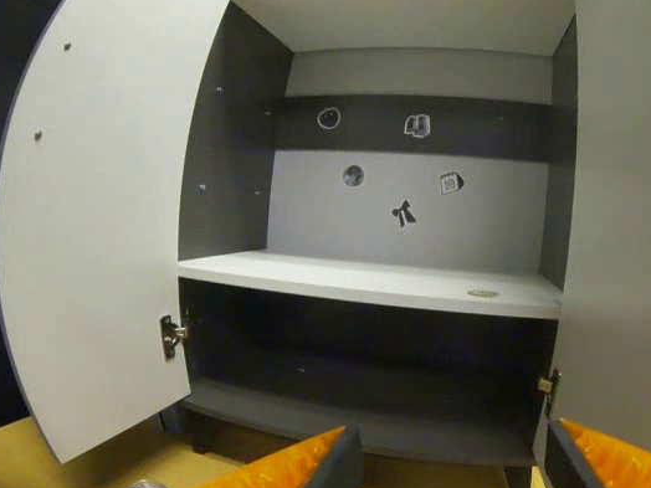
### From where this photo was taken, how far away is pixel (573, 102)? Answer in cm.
37.8 centimeters

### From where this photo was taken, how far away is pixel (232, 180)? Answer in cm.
58.5 centimeters

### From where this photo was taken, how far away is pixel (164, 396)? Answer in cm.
46.2 centimeters

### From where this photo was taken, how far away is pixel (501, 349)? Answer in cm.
59.3 centimeters

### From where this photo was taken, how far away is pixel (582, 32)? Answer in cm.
29.1 centimeters

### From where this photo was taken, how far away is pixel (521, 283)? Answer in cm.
45.0 centimeters

